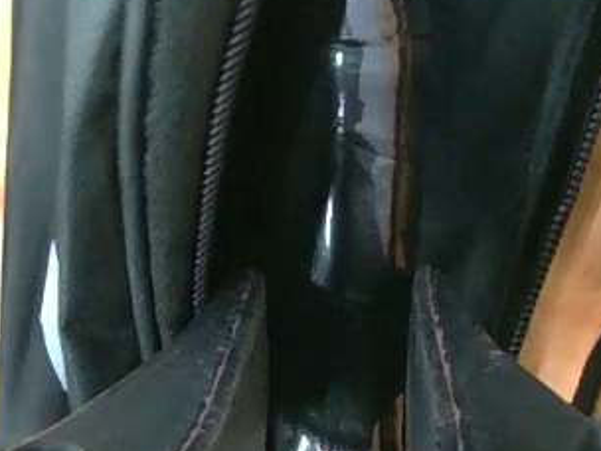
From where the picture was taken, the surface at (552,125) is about 14.4 cm away.
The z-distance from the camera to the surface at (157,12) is 12.5 cm.
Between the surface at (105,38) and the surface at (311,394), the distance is 6.6 cm.
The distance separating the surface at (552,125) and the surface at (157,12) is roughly 6.9 cm.
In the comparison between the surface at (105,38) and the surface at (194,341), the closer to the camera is the surface at (194,341).
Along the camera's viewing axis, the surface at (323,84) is 12.9 cm out.
